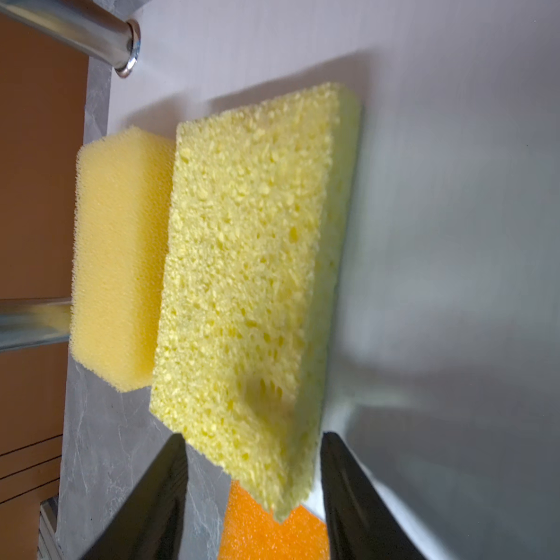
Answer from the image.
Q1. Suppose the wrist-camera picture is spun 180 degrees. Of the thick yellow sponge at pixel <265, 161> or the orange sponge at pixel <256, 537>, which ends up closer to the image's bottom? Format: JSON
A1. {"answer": "the thick yellow sponge"}

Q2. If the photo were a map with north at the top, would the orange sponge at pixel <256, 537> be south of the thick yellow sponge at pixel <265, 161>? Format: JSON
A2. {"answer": "yes"}

